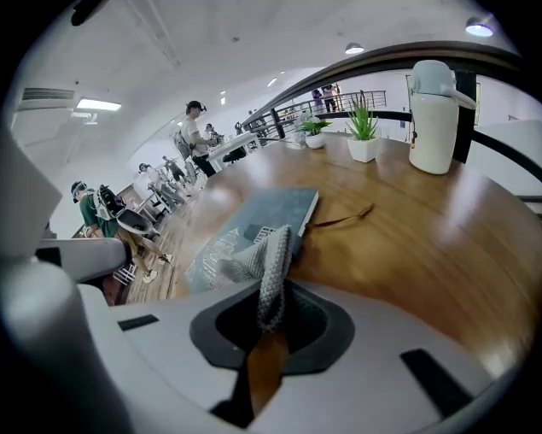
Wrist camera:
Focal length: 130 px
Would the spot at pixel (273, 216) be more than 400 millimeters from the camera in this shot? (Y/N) N
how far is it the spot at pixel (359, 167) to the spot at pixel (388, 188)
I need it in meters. Roughly 0.082 meters.
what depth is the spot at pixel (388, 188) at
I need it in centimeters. Depth: 14.5 centimeters.
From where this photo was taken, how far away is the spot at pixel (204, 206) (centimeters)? It's about 35.7 centimeters away.
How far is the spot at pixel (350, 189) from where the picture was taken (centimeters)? 17.6 centimeters from the camera.
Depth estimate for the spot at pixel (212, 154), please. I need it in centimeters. The depth is 161.6 centimeters.
